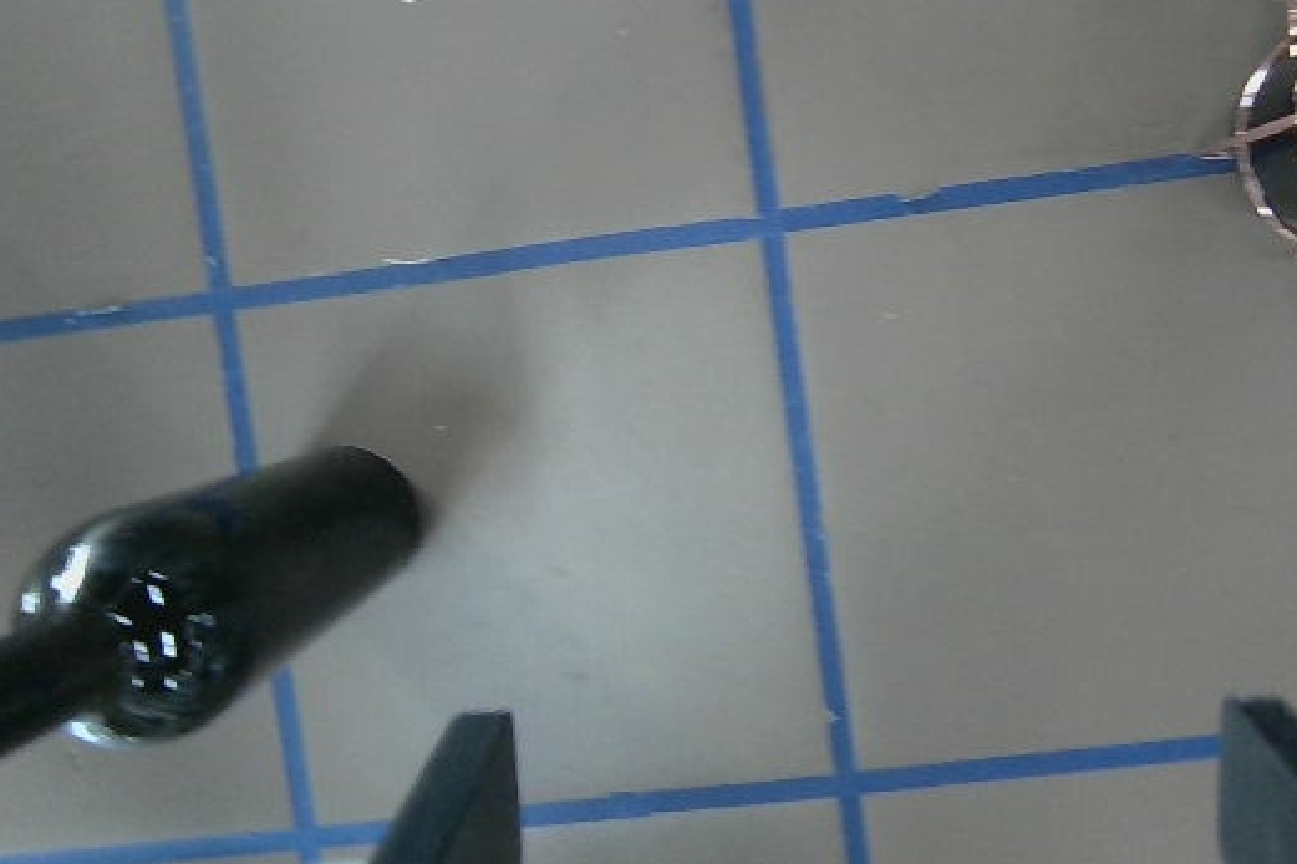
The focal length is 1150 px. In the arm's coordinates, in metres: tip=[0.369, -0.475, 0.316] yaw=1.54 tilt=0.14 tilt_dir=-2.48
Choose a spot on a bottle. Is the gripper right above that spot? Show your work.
Bottle: at (158, 608)
Where the gripper would land: (876, 452)
Gap right in the image ≈ -0.204 m
Gap up in the image ≈ -0.023 m
Image right, in the arm's axes = (cos(yaw), sin(yaw)) = (cos(1.54), sin(1.54)) = (0.031, 1.000)
Image up, in the arm's axes = (-sin(yaw), cos(yaw)) = (-1.000, 0.031)
Move = gap right * image right + gap up * image up = -0.204 * (0.031, 1.000) + (-0.023) * (-1.000, 0.031) = (0.017, -0.205) m
Goal = tip + move = (0.369, -0.475) + (0.017, -0.205) = (0.386, -0.680) m
Distance to move = sqrt(0.017^2 + (-0.205)^2) = 0.206 m
Lined up (within 0.02 m)? 0.206 >= 0.02, so no
